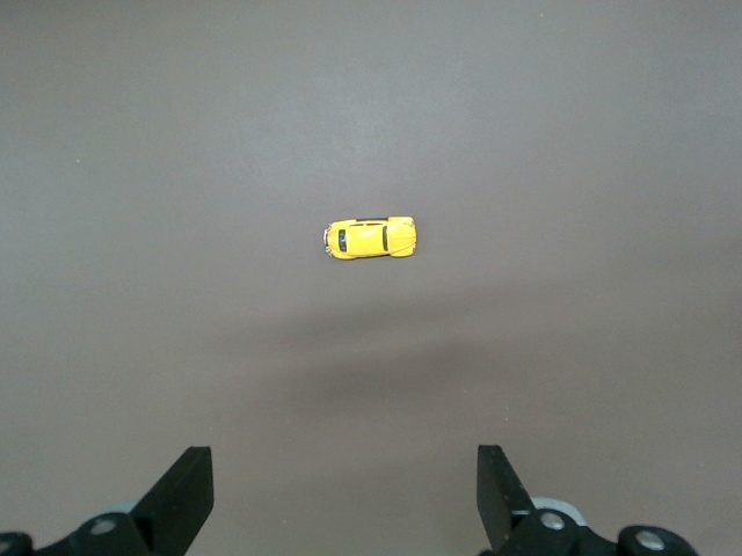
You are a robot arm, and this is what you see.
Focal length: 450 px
Question: In the real world, how wide is the yellow beetle car?
Answer: Roughly 4.5 cm.

Question: How long is the yellow beetle car?
Answer: Roughly 10.9 cm.

Question: distance camera the yellow beetle car
Answer: Roughly 52.2 cm.

